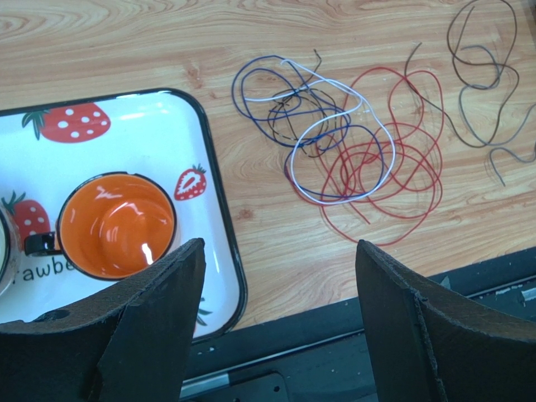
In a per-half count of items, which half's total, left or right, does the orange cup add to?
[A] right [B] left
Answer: B
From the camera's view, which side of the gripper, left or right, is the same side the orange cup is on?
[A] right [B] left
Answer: B
